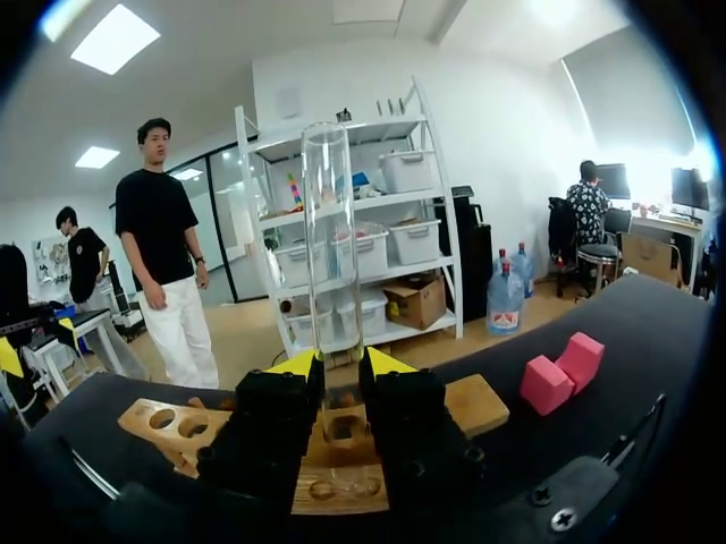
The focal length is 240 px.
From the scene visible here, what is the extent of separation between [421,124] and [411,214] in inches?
28.33

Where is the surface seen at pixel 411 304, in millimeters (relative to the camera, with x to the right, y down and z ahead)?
(379, 244, 1407)

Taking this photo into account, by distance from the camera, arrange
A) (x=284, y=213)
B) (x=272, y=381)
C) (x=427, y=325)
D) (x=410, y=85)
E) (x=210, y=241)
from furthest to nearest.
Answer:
1. (x=210, y=241)
2. (x=410, y=85)
3. (x=427, y=325)
4. (x=284, y=213)
5. (x=272, y=381)

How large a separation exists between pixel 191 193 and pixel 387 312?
3.330 meters

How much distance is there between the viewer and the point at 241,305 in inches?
121.25

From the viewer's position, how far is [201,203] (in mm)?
3023

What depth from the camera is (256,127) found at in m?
1.656

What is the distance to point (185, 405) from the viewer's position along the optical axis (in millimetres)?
208

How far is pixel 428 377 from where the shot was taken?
0.250 ft

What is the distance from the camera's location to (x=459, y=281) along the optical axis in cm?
139.1

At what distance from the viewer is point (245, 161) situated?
122.1 centimetres

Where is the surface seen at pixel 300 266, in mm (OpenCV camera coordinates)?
(-274, 16, 1338)

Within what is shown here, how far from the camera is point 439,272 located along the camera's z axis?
159.5cm

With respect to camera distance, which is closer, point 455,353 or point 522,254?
point 455,353

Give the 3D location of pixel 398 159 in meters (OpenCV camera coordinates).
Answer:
(0.281, -0.589, 1.236)

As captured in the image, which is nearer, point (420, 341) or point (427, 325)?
point (427, 325)

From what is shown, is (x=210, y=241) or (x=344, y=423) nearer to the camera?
(x=344, y=423)

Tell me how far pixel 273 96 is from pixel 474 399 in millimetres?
2215

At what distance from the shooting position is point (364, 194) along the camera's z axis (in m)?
1.367

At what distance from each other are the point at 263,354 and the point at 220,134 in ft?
9.776

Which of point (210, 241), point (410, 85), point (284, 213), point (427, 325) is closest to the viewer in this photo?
point (284, 213)

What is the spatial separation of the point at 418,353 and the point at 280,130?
1.934 metres

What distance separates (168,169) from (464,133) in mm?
4097
